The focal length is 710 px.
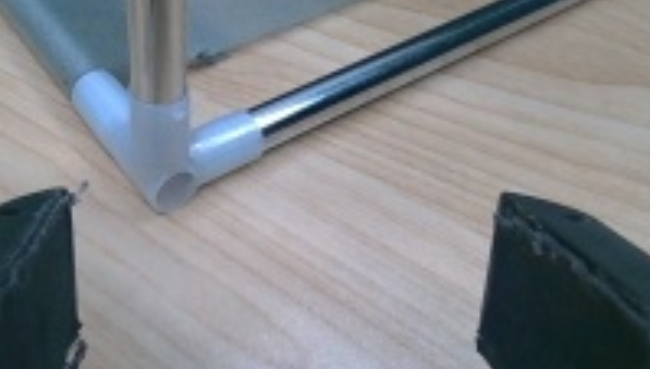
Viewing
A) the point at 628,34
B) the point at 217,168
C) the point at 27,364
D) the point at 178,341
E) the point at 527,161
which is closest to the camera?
the point at 27,364

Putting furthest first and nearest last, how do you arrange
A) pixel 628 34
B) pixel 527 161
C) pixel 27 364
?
pixel 628 34 → pixel 527 161 → pixel 27 364

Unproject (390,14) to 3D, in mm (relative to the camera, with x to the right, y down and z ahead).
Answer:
(17, -47, 202)

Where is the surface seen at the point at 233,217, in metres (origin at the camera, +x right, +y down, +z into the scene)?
(-0.019, 0.007, 0.146)

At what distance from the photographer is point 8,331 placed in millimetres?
68

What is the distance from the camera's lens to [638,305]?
75mm

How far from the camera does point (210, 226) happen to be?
0.471ft

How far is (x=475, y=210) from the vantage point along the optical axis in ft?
0.52

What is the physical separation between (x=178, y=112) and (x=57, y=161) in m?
0.04

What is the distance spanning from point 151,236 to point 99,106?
0.03 m

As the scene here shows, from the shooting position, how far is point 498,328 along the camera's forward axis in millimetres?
101

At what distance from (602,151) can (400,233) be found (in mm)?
59

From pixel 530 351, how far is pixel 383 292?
49mm

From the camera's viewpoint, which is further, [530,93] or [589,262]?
[530,93]

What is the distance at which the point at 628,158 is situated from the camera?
179mm

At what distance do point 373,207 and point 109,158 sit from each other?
5.8cm

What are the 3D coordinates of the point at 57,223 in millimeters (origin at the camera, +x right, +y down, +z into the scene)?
(-34, 5, 87)

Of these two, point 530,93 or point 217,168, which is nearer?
point 217,168

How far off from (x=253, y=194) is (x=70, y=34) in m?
0.06

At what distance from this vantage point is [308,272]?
0.14 m

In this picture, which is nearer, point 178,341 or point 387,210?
point 178,341

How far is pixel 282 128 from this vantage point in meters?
0.16

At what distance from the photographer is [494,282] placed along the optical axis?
10.2 centimetres
